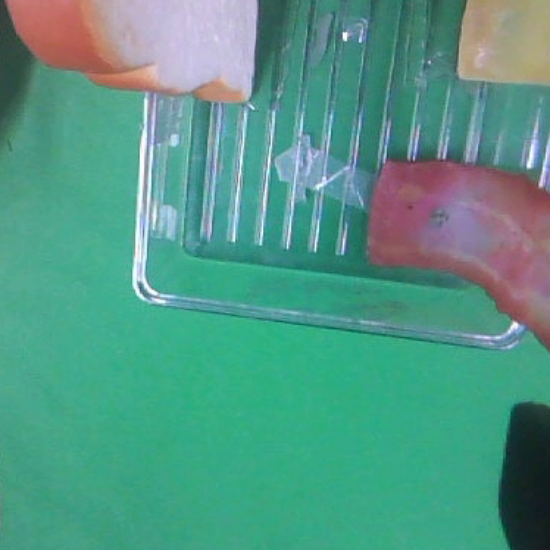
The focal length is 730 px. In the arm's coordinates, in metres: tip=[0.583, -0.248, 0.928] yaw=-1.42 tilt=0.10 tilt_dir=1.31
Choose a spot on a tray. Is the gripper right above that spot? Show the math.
Tray: at (255, 190)
Going straight down, the gripper lands at: (272, 207)
Gap right in the picture ≈ -0.007 m
Gap up in the picture ≈ 0.006 m
Picture right, in the arm's axes = (cos(yaw), sin(yaw)) = (cos(-1.42), sin(-1.42)) = (0.150, -0.989)
Picture up, in the arm's axes = (-sin(yaw), cos(yaw)) = (0.989, 0.150)
Move = gap right * picture right + gap up * picture up = -0.007 * (0.150, -0.989) + 0.006 * (0.989, 0.150) = (0.005, 0.008) m
Target = tip + move = (0.583, -0.248) + (0.005, 0.008) = (0.588, -0.240) m
Distance to move = sqrt(0.005^2 + 0.008^2) = 0.009 m
Lined up (within 0.02 m)? 0.009 < 0.02, so yes
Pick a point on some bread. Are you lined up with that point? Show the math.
Bread: at (156, 19)
Going straight down, the gripper lands at: (272, 207)
Gap right in the picture ≈ -0.029 m
Gap up in the picture ≈ 0.069 m
Picture right, in the arm's axes = (cos(yaw), sin(yaw)) = (cos(-1.42), sin(-1.42)) = (0.150, -0.989)
Picture up, in the arm's axes = (-sin(yaw), cos(yaw)) = (0.989, 0.150)
Move = gap right * picture right + gap up * picture up = -0.029 * (0.150, -0.989) + 0.069 * (0.989, 0.150) = (0.064, 0.039) m
Target = tip + move = (0.583, -0.248) + (0.064, 0.039) = (0.647, -0.209) m
Distance to move = sqrt(0.064^2 + 0.039^2) = 0.075 m
Lined up (within 0.02 m)? 0.075 >= 0.02, so no
